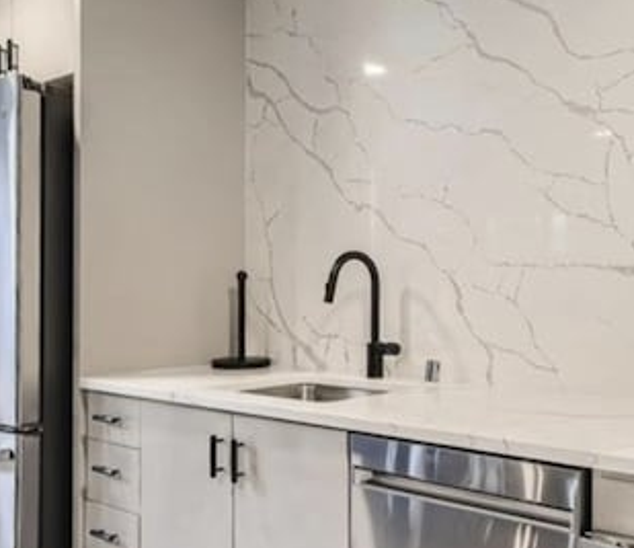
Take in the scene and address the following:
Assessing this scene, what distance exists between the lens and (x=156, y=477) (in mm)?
2376

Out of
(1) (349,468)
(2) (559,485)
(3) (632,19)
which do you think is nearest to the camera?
(2) (559,485)

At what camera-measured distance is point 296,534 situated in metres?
2.02

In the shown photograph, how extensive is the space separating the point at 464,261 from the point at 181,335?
1045mm

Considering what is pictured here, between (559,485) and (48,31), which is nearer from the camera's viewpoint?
(559,485)

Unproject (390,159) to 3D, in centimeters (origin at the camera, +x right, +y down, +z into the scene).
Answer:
(24, -38, 276)

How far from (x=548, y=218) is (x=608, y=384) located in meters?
0.49

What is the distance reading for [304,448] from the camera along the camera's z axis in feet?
6.58

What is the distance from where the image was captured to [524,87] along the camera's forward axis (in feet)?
8.05

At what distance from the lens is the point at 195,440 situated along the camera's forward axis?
227cm

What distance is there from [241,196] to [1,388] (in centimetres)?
114

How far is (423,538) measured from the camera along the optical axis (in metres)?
1.77

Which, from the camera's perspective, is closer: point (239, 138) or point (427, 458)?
point (427, 458)

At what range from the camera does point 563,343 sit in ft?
7.74

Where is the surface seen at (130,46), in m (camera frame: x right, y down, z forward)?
(-0.64, -0.78, 2.78)

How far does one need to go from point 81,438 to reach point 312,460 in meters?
0.99

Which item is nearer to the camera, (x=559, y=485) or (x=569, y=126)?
(x=559, y=485)

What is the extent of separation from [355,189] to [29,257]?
1.11m

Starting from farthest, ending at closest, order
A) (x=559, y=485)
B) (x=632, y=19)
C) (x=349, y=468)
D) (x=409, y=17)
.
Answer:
(x=409, y=17), (x=632, y=19), (x=349, y=468), (x=559, y=485)

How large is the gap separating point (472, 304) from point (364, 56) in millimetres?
935

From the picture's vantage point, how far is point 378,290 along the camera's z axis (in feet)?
9.04

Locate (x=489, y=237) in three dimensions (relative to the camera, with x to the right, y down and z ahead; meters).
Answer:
(0.52, -0.11, 2.52)

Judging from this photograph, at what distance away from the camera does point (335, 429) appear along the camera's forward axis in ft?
6.35
